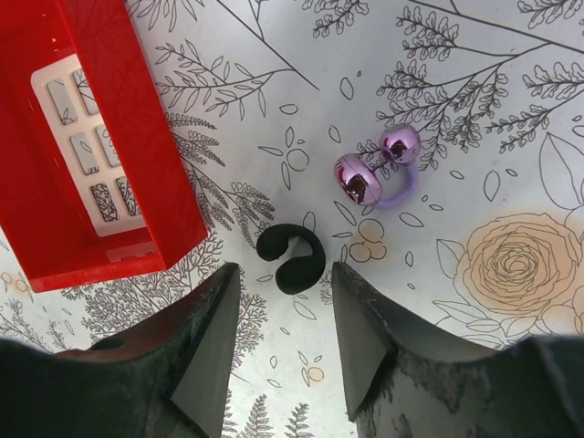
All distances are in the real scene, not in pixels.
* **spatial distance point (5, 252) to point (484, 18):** 23 cm
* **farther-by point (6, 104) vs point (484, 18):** 4 cm
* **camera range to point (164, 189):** 14 cm
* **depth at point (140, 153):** 13 cm
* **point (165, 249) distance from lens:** 13 cm
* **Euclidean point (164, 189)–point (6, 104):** 7 cm
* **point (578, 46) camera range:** 11 cm
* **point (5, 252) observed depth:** 20 cm
